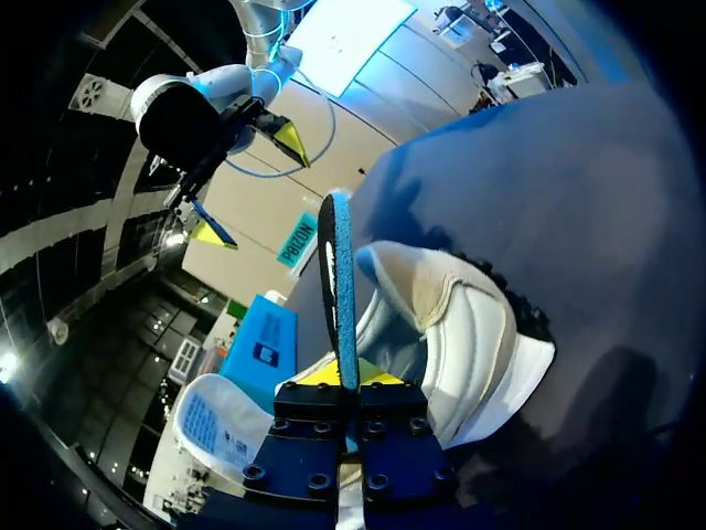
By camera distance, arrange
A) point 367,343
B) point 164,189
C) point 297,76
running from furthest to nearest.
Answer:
point 164,189 → point 297,76 → point 367,343

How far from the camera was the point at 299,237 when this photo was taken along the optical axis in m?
1.680

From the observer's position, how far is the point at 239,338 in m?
0.429

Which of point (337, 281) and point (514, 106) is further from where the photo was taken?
point (514, 106)

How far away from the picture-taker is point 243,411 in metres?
0.116

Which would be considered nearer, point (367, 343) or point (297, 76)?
point (367, 343)

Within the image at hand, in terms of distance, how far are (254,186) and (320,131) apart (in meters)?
0.793

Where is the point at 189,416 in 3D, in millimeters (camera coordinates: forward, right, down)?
(79, -82, 74)

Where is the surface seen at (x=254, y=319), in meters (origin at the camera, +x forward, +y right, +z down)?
(0.526, -0.236, 0.120)

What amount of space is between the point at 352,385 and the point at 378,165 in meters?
0.843

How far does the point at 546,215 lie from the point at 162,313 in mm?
8874

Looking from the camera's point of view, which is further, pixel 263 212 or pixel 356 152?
pixel 263 212

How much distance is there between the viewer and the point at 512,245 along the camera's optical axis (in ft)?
0.540

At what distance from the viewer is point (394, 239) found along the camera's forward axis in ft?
1.243

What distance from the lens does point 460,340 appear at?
81 millimetres

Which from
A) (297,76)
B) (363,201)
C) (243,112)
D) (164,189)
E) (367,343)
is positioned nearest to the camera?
(367,343)

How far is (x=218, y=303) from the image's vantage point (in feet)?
21.727

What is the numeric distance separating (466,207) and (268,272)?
2.330 metres

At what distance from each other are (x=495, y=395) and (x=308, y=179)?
2.132 meters

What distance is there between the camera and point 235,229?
214.2 centimetres

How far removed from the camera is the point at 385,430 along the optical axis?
2.48 inches

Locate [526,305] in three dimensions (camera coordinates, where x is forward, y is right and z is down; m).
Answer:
(0.129, 0.124, 0.024)

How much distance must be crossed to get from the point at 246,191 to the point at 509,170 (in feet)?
7.344
